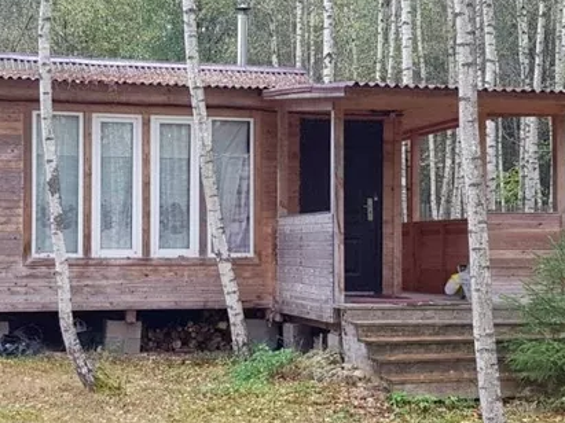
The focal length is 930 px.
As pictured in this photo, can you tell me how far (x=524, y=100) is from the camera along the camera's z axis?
29.7ft

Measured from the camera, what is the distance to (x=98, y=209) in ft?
34.2

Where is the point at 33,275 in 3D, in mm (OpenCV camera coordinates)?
(-2770, 712, 10251)

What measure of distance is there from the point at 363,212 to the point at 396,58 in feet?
38.2

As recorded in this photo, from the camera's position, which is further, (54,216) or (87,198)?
(87,198)

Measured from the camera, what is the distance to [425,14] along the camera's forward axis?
77.8 ft

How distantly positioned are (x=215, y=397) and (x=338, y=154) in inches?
103

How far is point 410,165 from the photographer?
39.4 feet

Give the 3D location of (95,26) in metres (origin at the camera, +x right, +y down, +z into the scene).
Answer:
(-4.59, -4.53, 22.70)

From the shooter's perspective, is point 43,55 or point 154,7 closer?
point 43,55

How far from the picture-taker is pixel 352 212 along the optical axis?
10.9m

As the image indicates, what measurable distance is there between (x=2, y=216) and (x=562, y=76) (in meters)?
7.89

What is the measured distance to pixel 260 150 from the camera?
1085 cm

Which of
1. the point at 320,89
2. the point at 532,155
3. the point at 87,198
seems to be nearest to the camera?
the point at 320,89

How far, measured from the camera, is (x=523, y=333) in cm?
812

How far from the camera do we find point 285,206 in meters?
10.7

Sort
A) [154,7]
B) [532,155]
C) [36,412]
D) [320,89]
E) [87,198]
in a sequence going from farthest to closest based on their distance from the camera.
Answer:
[154,7]
[532,155]
[87,198]
[320,89]
[36,412]

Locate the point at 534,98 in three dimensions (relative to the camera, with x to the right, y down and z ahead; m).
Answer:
(2.42, -1.09, 8.99)

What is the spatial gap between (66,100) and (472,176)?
6731mm

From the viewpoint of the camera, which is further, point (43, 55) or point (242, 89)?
point (242, 89)

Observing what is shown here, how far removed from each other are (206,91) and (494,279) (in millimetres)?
3830

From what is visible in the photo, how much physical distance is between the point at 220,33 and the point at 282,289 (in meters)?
15.9

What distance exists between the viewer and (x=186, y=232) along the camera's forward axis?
10.8 m
